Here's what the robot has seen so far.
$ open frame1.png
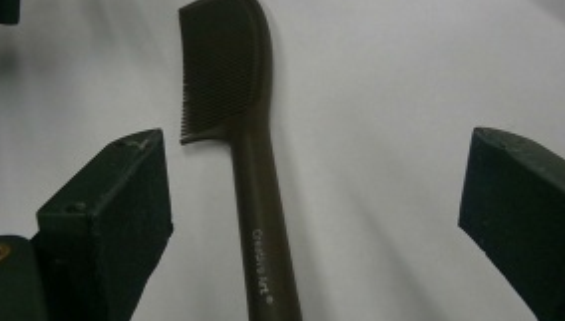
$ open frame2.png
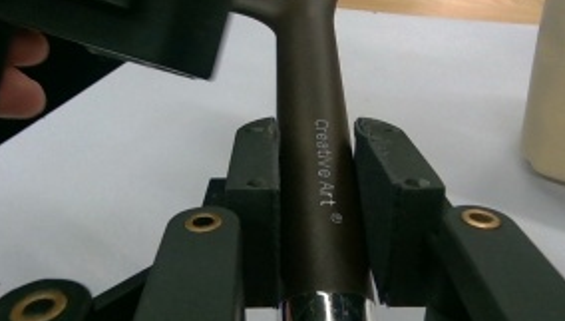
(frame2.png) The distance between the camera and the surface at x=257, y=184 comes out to 7.1 cm.
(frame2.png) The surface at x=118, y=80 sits 42.5 cm from the camera.
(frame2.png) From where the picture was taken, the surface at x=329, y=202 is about 8.3 cm away.
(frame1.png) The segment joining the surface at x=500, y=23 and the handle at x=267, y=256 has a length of 15.3 cm.
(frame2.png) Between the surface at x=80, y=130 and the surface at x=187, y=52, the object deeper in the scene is the surface at x=80, y=130.
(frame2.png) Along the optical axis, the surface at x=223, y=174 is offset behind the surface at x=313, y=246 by 20.0 cm.
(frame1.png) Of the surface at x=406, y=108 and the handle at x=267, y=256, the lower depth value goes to the handle at x=267, y=256.
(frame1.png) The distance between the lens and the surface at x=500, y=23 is 20.2 cm.
